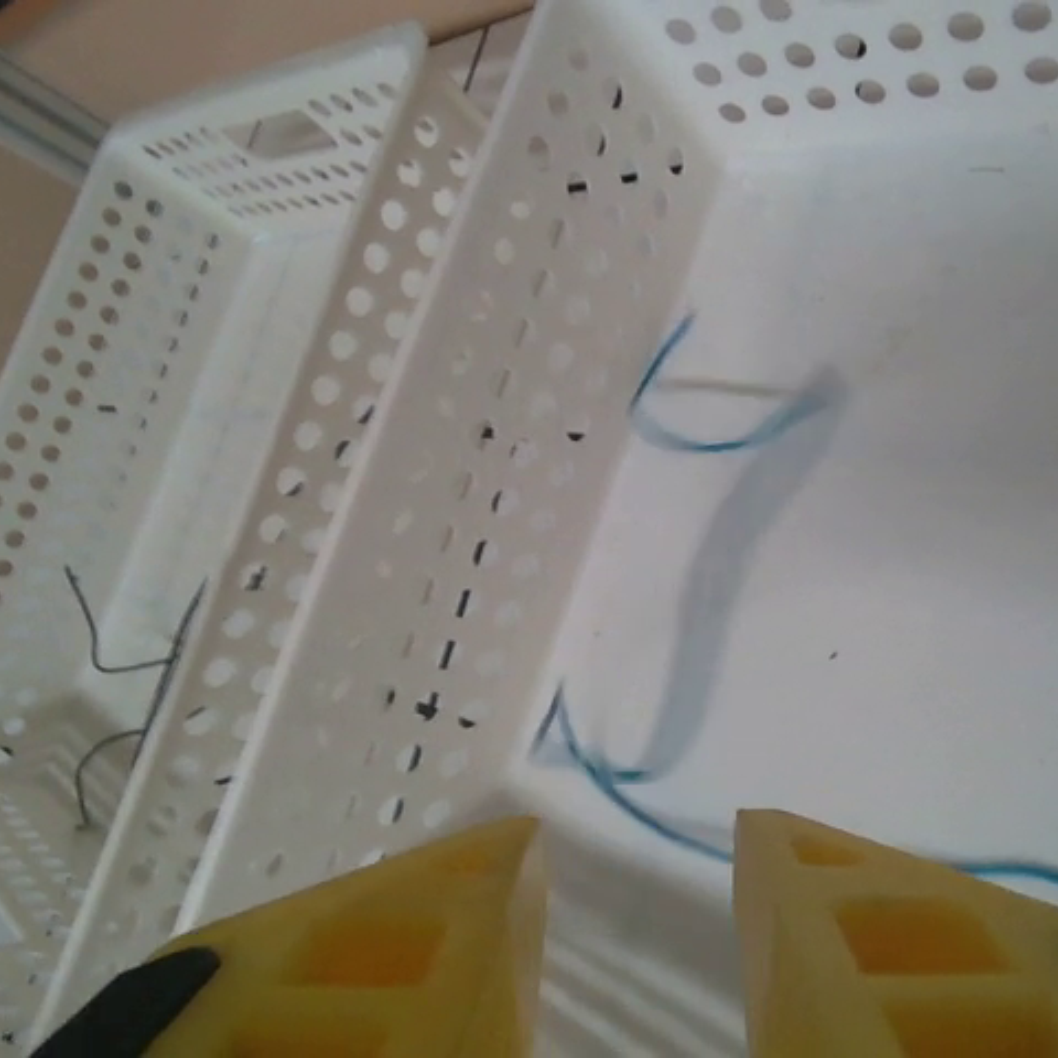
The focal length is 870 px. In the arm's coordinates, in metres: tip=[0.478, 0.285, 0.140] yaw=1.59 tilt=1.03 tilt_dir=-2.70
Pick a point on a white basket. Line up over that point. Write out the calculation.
White basket: at (164, 362)
Where the gripper would land: (959, 893)
Error right in the picture: about -0.349 m
Error up in the picture: about 0.268 m
Picture right, in the arm's axes = (cos(yaw), sin(yaw)) = (cos(1.59), sin(1.59)) = (-0.019, 1.000)
Picture up, in the arm's axes = (-sin(yaw), cos(yaw)) = (-1.000, -0.019)
Move = error right * picture right + error up * picture up = -0.349 * (-0.019, 1.000) + 0.268 * (-1.000, -0.019) = (-0.261, -0.354) m
Goal = tip + move = (0.478, 0.285) + (-0.261, -0.354) = (0.217, -0.069) m
Distance to move = sqrt((-0.261)^2 + (-0.354)^2) = 0.440 m
Lined up before moving (within 0.02 m)? 0.440 >= 0.02, so no
